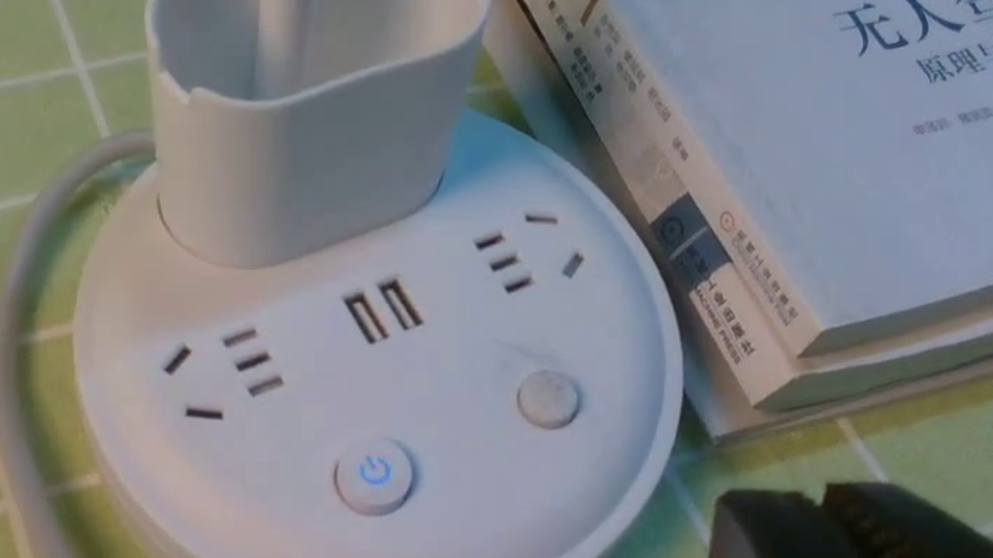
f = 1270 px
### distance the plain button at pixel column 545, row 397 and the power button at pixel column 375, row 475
About 4.2 cm

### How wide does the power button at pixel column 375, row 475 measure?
About 1.6 cm

